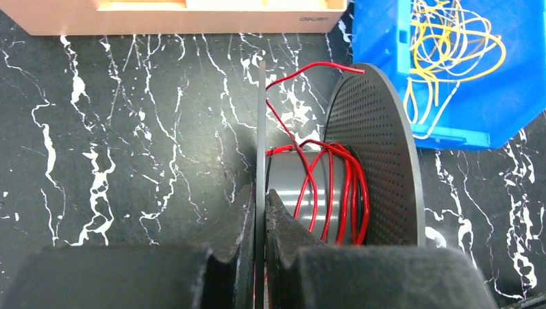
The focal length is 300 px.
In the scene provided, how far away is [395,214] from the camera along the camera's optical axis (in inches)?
5.38

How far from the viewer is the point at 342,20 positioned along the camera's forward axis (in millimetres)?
361

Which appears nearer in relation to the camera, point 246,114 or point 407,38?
point 407,38

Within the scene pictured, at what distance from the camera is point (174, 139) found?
30.3cm

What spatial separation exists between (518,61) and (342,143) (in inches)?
8.60

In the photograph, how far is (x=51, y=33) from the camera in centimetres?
29.0

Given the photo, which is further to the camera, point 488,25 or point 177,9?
point 488,25

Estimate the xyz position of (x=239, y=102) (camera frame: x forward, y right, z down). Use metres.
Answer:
(0.322, -0.037, -0.056)

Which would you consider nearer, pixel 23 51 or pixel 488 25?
pixel 23 51

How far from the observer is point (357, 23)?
1.127 ft

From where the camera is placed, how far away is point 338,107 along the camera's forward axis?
21.3 centimetres

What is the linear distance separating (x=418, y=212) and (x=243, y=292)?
0.084 metres

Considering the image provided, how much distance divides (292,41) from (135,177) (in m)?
0.227

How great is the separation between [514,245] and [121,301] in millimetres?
460

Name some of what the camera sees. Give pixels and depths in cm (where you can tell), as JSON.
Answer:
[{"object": "dark grey spool", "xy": [373, 157], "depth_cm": 16.1}, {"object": "thin red cable", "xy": [331, 188]}]

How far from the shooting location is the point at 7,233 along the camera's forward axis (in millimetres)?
262

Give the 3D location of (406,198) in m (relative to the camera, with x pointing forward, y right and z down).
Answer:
(0.128, 0.057, 0.019)

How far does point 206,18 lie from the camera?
30.1 centimetres
